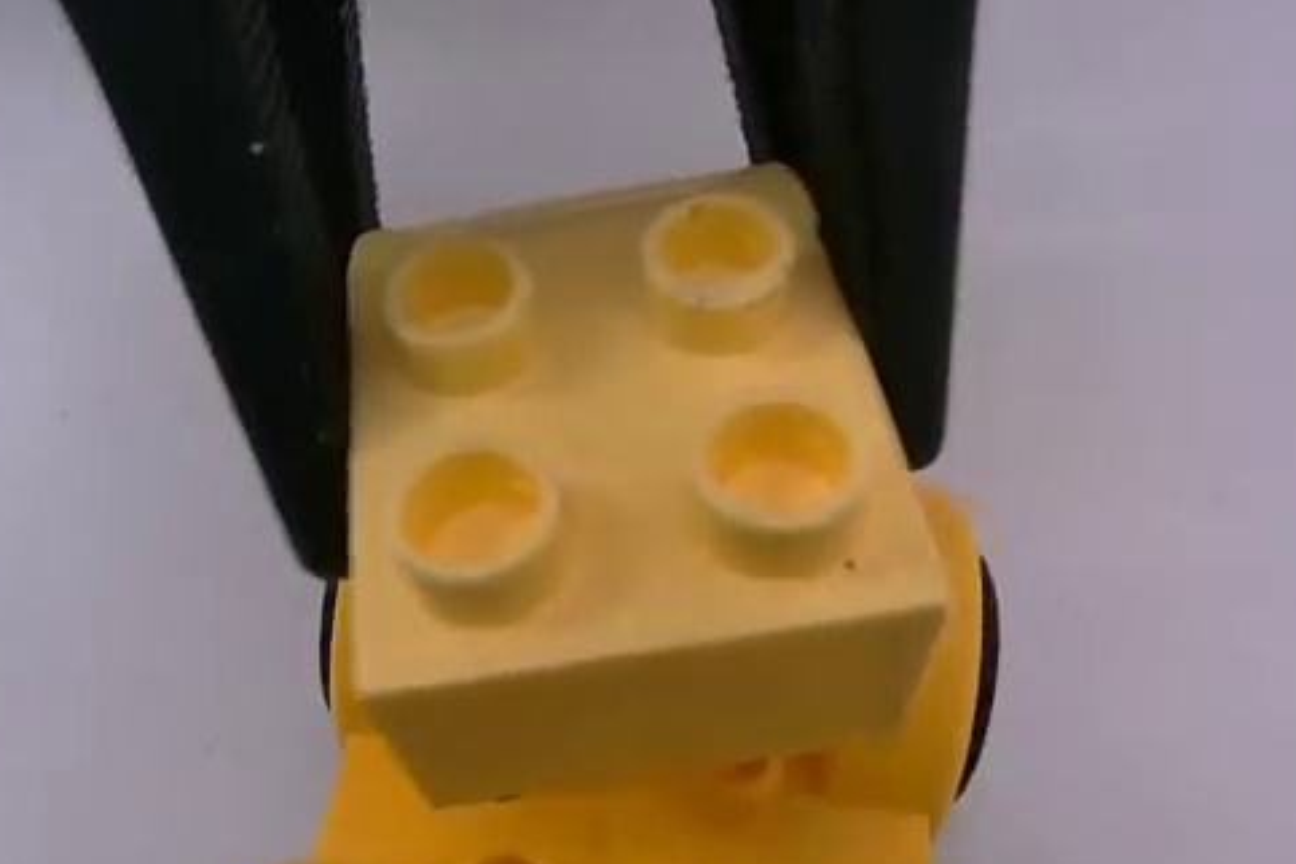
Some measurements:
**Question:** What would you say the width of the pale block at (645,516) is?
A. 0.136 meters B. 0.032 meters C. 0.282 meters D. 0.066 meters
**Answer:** B

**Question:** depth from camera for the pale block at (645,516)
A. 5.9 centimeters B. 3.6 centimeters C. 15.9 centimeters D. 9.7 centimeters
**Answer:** A

